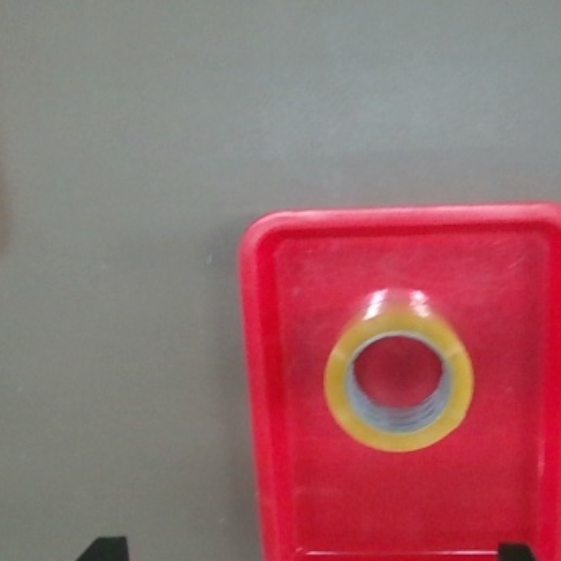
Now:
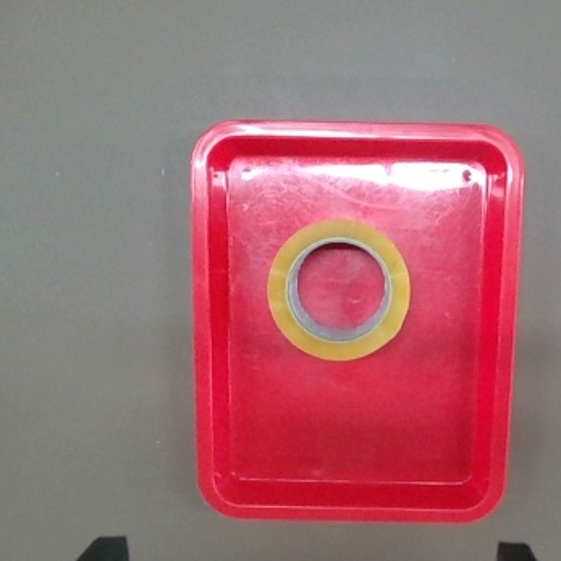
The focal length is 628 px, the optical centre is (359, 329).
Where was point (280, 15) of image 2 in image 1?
[322, 90]
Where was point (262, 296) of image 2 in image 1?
[318, 381]
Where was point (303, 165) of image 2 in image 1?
[353, 247]
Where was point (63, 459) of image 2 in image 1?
[131, 540]
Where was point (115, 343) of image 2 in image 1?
[173, 430]
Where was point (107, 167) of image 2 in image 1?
[153, 257]
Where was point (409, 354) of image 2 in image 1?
[472, 431]
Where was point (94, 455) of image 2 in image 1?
[160, 535]
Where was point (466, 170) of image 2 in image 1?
[526, 243]
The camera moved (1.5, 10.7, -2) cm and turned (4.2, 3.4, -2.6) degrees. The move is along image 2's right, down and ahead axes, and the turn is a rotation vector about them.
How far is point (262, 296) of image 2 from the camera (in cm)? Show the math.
Match in image 1: (318, 381)
Lens distortion: small
With the camera's turn undone = (318, 381) rotated by (-4.2, -3.4, 2.6) degrees = (276, 425)
Disparity in y = 425 - 296 = 129 px
Pixels from centre = 425 - 329 = 96 px
Depth = (focal length * move down - pixels from centre * move ahead) / disparity = (628 * 10.7 - 96 * (-2)) / 129 = (6719.6 - (-192)) / 129 = 6911.6 / 129 = 53.6 cm
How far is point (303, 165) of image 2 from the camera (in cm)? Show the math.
Match in image 1: (353, 247)
Lens distortion: small
With the camera's turn undone = (353, 247) rotated by (-4.2, -3.4, 2.6) degrees = (319, 292)
Disparity in y = 292 - 165 = 127 px
Pixels from centre = 292 - 329 = -37 px
Depth = (focal length * move down - pixels from centre * move ahead) / disparity = (628 * 10.7 - (-37) * (-2)) / 127 = (6719.6 - 74) / 127 = 6645.6 / 127 = 52.3 cm
